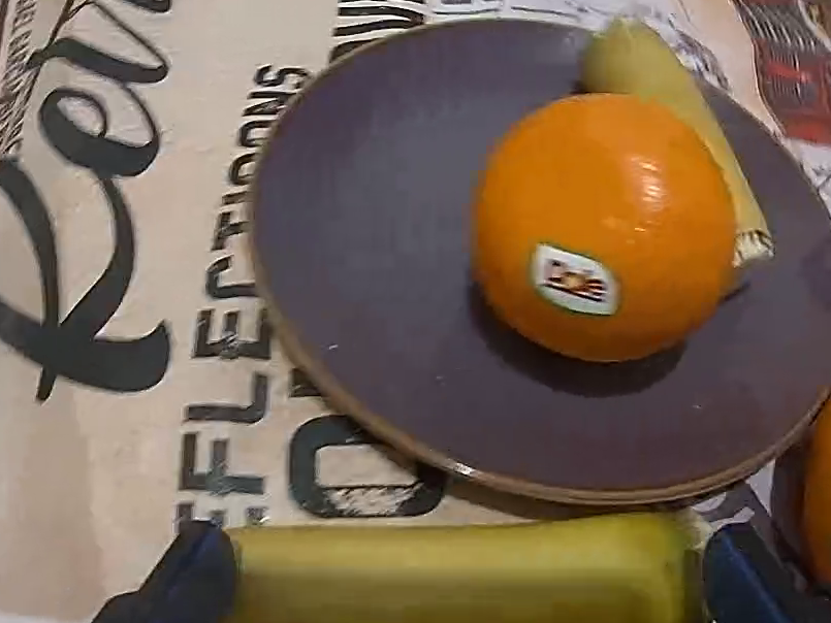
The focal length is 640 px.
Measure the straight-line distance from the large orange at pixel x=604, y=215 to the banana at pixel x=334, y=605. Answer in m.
0.097
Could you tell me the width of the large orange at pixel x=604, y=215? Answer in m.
0.062
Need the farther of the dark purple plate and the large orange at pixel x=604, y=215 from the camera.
dark purple plate
